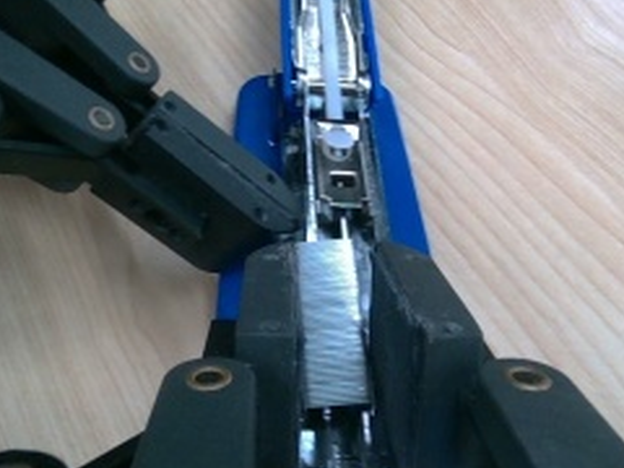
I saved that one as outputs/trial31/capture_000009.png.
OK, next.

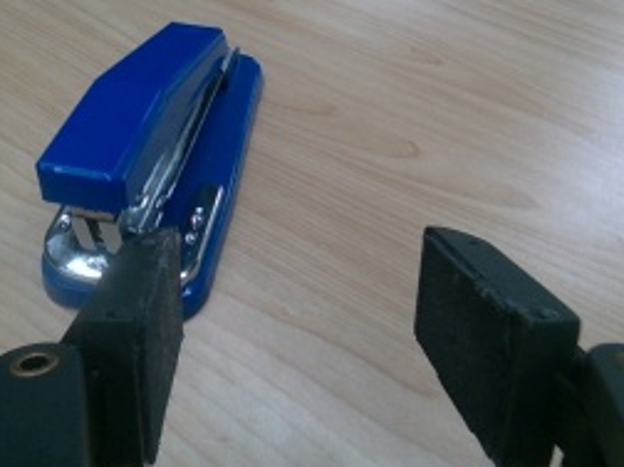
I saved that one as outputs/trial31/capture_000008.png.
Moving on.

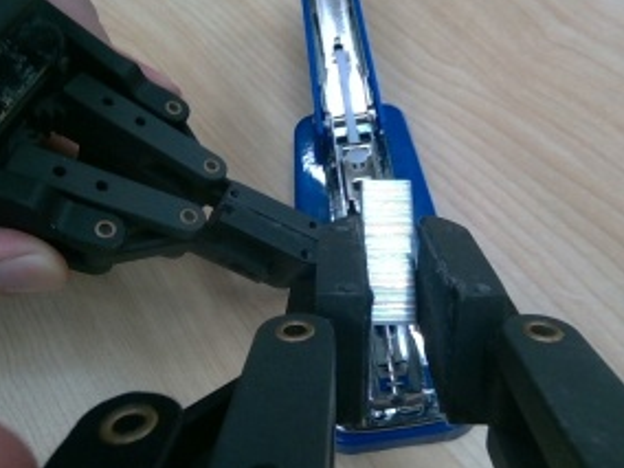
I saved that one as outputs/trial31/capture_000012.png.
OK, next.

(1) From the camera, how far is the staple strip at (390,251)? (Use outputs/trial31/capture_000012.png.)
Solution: 94 mm
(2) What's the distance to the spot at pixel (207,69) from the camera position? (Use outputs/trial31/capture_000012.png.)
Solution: 246 mm
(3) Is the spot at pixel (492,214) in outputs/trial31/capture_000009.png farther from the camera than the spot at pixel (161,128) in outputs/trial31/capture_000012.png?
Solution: Yes
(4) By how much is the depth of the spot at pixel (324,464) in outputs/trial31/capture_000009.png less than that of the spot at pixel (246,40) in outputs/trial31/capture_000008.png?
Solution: 175 mm
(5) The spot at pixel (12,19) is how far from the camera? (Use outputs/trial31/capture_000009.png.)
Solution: 108 mm
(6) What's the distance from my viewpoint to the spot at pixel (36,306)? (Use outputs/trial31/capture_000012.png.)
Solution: 195 mm
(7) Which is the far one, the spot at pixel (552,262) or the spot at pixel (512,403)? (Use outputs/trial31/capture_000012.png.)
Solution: The spot at pixel (552,262)
